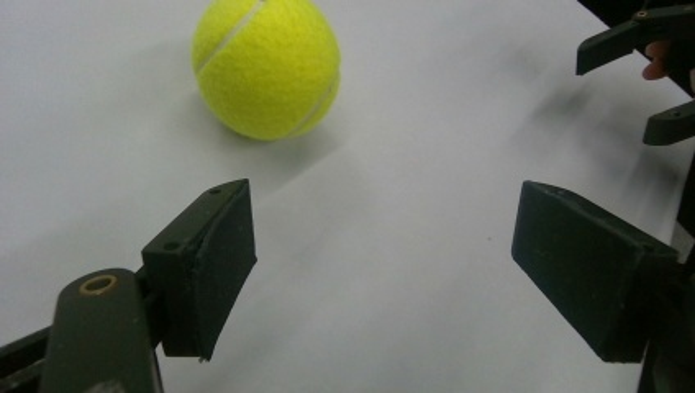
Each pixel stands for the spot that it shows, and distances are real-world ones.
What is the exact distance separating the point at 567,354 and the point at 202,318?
0.660 ft

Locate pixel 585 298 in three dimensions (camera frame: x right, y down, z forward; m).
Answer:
(0.052, 0.022, 0.077)

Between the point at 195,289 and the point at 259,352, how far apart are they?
0.089 m

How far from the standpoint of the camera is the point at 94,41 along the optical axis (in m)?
0.180

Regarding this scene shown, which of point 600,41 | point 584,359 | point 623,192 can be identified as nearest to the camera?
point 584,359

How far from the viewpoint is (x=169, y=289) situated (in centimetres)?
6.7

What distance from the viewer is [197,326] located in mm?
69

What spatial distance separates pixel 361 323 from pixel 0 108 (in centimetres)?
18.2

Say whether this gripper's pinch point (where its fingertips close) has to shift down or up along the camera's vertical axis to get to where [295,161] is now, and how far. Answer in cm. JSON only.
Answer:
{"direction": "up", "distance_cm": 2.1}

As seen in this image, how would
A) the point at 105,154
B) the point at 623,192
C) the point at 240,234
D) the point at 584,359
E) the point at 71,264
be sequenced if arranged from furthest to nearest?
the point at 623,192 → the point at 584,359 → the point at 105,154 → the point at 71,264 → the point at 240,234

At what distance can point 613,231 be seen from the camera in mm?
71

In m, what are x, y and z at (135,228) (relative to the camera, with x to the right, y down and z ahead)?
(-0.089, 0.013, 0.148)

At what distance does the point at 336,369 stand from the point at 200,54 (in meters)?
0.142

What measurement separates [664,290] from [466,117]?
20.2 cm

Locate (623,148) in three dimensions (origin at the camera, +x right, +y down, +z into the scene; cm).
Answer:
(23.6, -4.2, 30.2)

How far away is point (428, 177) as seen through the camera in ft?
0.702

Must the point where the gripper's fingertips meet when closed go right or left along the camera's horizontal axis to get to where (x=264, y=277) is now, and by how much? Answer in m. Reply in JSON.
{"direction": "left", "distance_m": 0.046}

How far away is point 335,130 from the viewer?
8.10 inches

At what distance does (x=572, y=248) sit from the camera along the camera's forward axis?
0.264ft

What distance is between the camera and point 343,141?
8.04 inches

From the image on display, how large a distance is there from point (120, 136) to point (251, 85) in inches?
2.88

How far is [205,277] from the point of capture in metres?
0.071

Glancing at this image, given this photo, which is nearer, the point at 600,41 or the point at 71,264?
the point at 71,264

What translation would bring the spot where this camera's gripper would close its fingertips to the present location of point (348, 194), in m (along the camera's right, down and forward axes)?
(-0.010, -0.003, 0.078)

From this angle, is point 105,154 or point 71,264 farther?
point 105,154

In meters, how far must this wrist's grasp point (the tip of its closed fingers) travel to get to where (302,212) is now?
0.072
